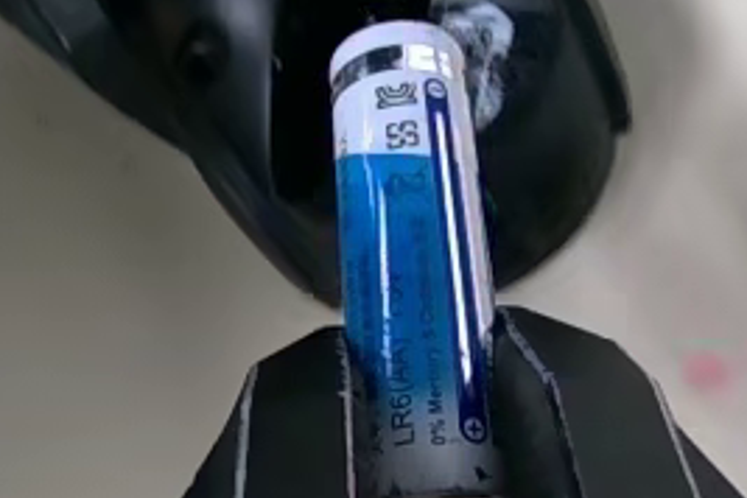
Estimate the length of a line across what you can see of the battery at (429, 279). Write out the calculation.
Physical span ~ 1.4 cm
Edge pixels: (341, 288), (492, 274)
Span in pixels = sqrt((492 - 341)**2 + (288 - 274)**2) = 152 px
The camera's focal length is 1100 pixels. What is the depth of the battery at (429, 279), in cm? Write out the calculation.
Distance = focal length * physical span / span in pixels = 1100 * 1.4 / 152 = 10.1 cm
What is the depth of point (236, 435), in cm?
8.0
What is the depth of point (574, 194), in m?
0.151
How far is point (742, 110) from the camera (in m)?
0.157
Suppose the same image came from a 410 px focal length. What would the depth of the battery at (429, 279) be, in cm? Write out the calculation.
Distance = focal length * physical span / span in pixels = 410 * 1.4 / 152 = 3.8 cm
